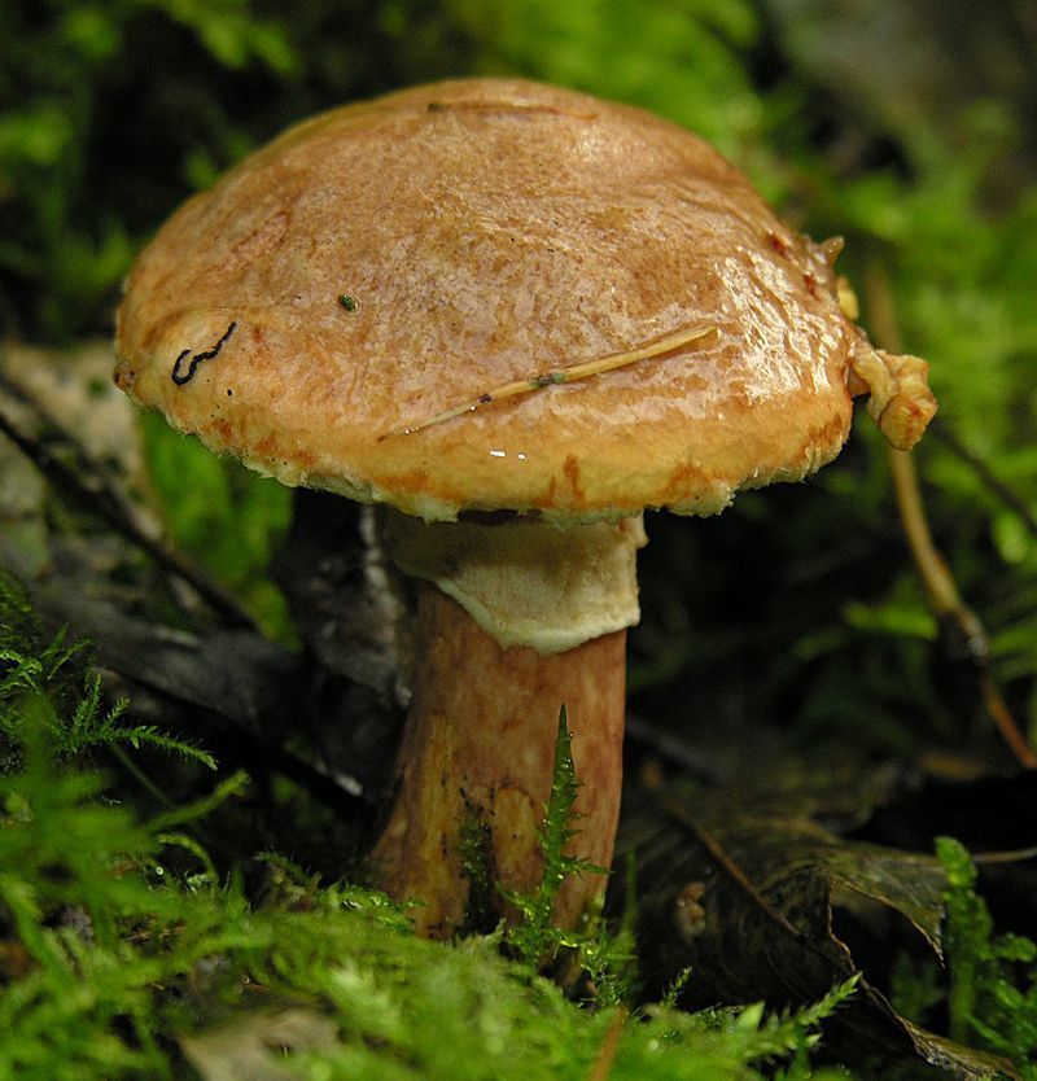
> The thin brown stick located at (x=560, y=379) and the mushroom stem located at (x=499, y=764): which one is nearer to the camera?
1. the mushroom stem 2. the thin brown stick
2
> Is distance camera to the spot at pixel (x=240, y=713) smaller than 0.1 metres?
1. Yes 2. No
2
> How far is the spot at pixel (x=572, y=542) from me, looking through this camera?
1. 0.115 metres 2. 0.162 metres 3. 0.058 metres 4. 0.082 metres
2
> quick check: the spot at pixel (x=758, y=437) or the spot at pixel (x=337, y=748) closer to cam?
1. the spot at pixel (x=758, y=437) 2. the spot at pixel (x=337, y=748)
1
> What is the Euclidean distance between the mushroom stem located at (x=499, y=764) and the spot at pixel (x=572, y=542)?
0.025 metres
> Estimate the distance that separates the spot at pixel (x=240, y=713) and the thin brown stick located at (x=560, y=379).
1. 0.066 metres 2. 0.129 metres
1
